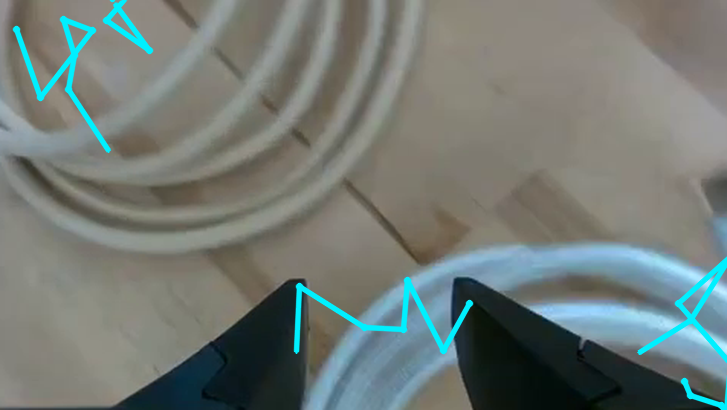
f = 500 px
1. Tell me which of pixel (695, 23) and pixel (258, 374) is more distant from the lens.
Pixel (695, 23)
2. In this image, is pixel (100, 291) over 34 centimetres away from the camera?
No
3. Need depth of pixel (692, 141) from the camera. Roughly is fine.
Roughly 14 centimetres
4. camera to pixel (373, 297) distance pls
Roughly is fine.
Roughly 14 centimetres
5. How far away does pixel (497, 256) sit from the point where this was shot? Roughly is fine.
Roughly 14 centimetres
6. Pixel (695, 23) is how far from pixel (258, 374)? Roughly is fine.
Roughly 15 centimetres
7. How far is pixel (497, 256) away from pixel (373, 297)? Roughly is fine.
Roughly 4 centimetres
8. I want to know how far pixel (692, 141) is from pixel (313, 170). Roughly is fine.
Roughly 10 centimetres
